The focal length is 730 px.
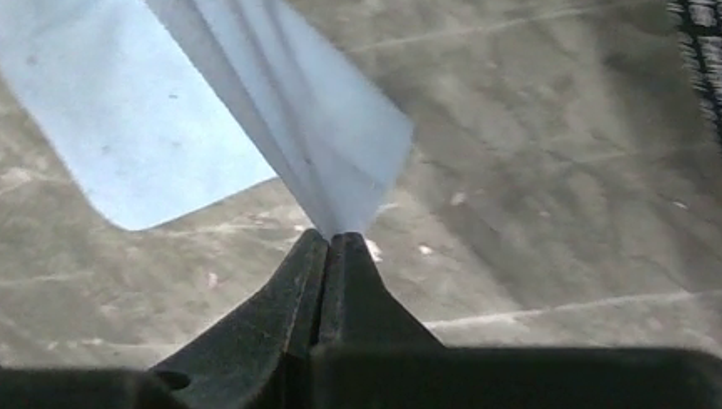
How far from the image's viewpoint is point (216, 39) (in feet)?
0.550

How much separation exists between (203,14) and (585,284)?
0.115 metres

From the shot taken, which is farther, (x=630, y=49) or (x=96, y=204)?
(x=96, y=204)

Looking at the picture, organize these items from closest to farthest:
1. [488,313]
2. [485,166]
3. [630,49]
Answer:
[630,49], [485,166], [488,313]

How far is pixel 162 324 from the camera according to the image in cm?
21.9

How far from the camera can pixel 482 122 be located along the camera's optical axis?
0.168 meters

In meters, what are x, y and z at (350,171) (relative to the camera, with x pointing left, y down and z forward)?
(0.003, -0.009, 0.181)

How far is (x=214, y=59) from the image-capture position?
170 millimetres

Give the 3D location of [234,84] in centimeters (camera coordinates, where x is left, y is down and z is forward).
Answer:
(3.0, -2.9, 17.3)

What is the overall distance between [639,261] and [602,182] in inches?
0.94

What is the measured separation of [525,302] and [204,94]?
3.85 inches

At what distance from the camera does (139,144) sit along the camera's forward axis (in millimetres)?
188

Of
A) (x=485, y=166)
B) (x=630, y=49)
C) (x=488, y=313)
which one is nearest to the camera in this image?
(x=630, y=49)

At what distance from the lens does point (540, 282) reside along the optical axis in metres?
0.187

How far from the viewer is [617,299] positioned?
0.608 ft

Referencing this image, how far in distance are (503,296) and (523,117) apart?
0.166 ft

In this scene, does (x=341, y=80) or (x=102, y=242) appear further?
(x=102, y=242)

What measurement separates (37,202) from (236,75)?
0.076m

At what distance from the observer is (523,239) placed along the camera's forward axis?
0.182 meters

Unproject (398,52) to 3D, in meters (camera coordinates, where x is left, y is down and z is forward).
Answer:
(-0.009, -0.035, 0.164)

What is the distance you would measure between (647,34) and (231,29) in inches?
3.62

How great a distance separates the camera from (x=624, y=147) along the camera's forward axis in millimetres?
165
